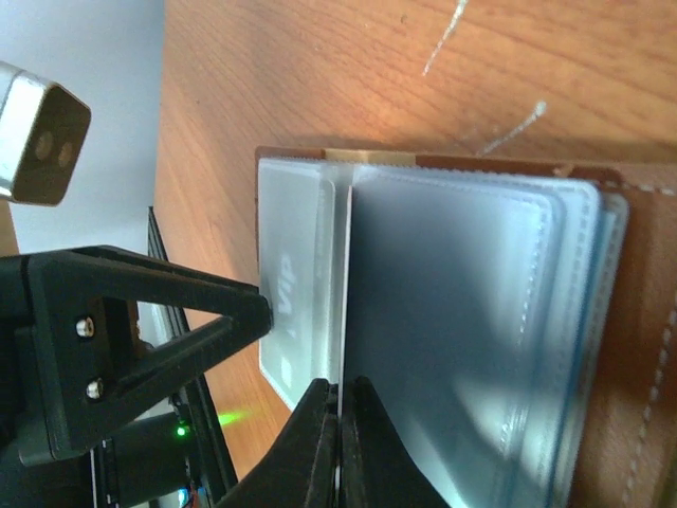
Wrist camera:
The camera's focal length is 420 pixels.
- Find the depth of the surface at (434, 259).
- around 3.7 in
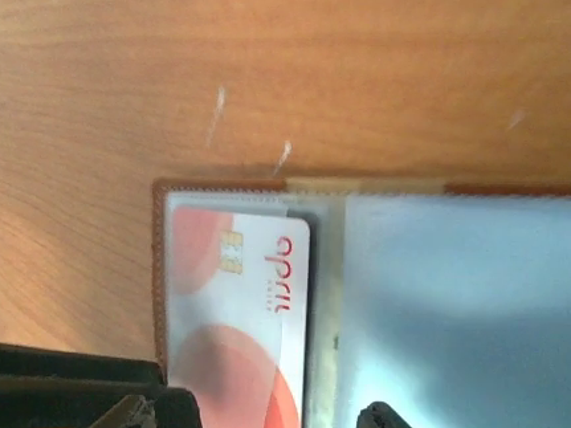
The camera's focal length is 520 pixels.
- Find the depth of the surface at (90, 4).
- around 8.4 in
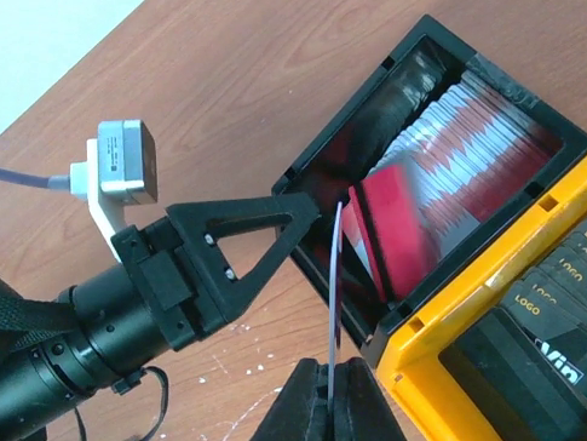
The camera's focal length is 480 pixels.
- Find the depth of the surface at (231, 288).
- around 9.3 in
